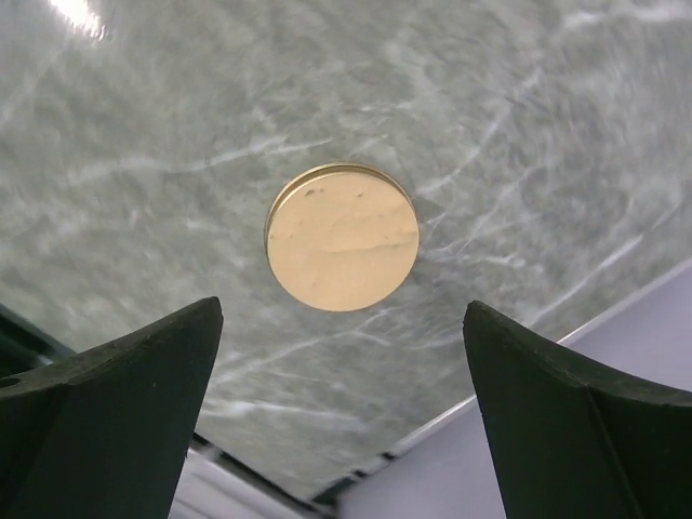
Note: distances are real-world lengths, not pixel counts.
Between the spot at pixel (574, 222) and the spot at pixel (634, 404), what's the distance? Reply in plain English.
Between the spot at pixel (574, 222) and the spot at pixel (634, 404), the distance is 8.6 inches.
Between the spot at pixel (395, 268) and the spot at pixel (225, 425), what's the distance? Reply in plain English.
Between the spot at pixel (395, 268) and the spot at pixel (225, 425), the distance is 6.4 inches.
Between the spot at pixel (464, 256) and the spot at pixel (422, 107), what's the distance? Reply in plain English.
Between the spot at pixel (464, 256) and the spot at pixel (422, 107), the distance is 3.6 inches.
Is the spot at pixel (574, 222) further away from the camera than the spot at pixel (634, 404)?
yes
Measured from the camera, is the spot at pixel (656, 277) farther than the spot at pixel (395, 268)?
yes
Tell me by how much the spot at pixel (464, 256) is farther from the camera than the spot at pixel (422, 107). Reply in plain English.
Measured from the camera, the spot at pixel (464, 256) sits behind the spot at pixel (422, 107) by 1.7 inches.
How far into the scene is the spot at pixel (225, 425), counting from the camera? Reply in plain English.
The camera is separated from the spot at pixel (225, 425) by 11.3 inches.
